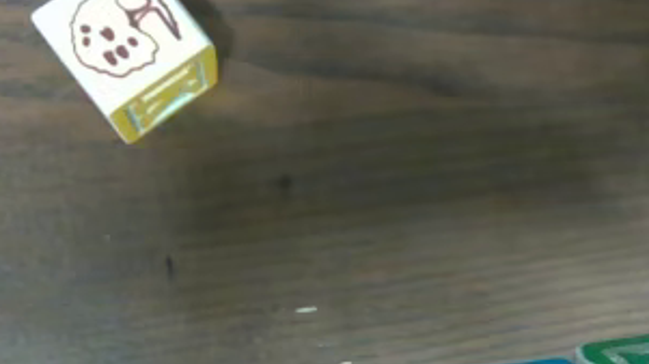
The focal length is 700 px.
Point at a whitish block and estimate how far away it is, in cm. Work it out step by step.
Pixel: (123, 35)
Edges: (78, 83), (179, 7)
Size in pixels = √((179 − 78)² + (83 − 7)²) = 126 px
Real size ≈ 3.0 cm
Depth = focal length × real size / size in pixels = 700 × 3.0 / 126 = 16.7 cm
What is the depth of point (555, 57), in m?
0.21
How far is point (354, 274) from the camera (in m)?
0.19
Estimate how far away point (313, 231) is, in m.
0.19
